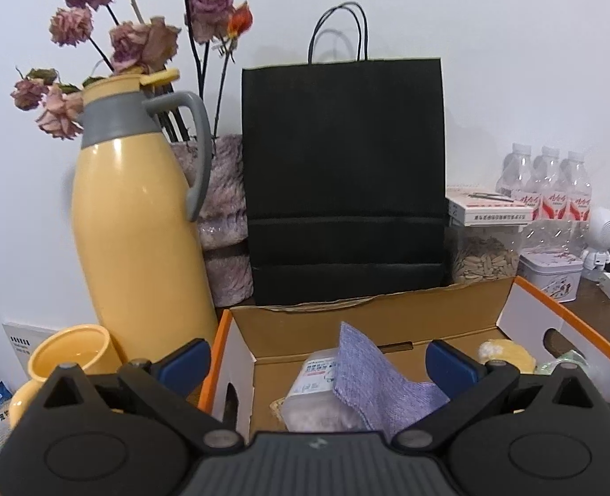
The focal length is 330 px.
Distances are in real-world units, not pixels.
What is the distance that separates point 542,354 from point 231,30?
17.33 inches

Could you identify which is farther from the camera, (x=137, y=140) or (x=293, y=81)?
(x=293, y=81)

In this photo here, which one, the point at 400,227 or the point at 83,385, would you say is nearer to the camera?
the point at 83,385

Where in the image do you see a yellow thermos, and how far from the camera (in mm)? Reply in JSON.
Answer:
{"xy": [137, 227], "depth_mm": 274}

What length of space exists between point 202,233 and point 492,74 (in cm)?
50.9

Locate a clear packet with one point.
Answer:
(313, 380)

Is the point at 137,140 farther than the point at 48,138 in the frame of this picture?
No

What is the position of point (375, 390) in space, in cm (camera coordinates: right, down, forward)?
(5.0, 10.1, 21.6)

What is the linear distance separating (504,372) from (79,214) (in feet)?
1.110

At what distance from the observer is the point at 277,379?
0.312 m

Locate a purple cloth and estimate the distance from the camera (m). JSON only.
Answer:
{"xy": [376, 379], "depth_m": 0.227}

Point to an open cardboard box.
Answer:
[363,321]

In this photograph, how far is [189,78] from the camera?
18.23 inches

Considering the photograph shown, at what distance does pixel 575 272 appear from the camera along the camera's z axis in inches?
14.58

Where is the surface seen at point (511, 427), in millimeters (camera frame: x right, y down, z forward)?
(44, 38, 53)

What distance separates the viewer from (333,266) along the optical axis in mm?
431

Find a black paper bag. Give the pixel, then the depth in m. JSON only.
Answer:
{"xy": [344, 174], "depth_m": 0.398}

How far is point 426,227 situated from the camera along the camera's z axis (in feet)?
1.299

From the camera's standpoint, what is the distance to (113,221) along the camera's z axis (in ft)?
0.867

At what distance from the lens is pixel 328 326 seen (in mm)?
330

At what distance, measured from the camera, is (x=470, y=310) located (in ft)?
1.110

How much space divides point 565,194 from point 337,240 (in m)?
0.397
